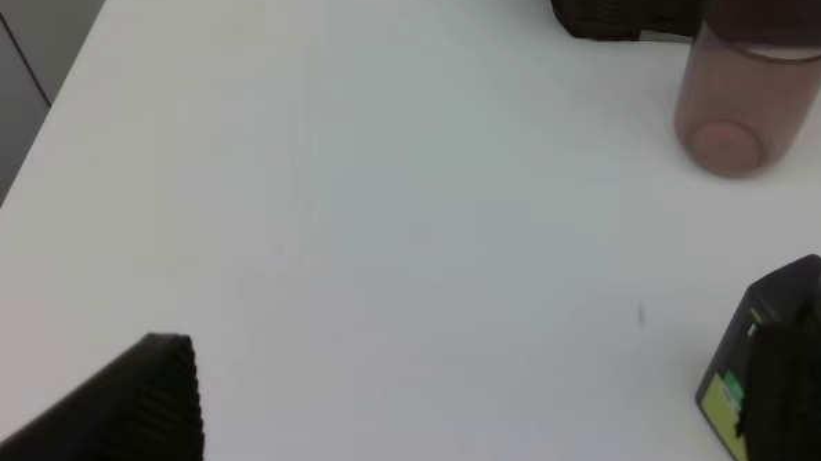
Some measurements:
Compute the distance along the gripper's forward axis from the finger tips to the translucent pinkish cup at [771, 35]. ~288 mm
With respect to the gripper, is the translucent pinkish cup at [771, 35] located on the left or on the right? Right
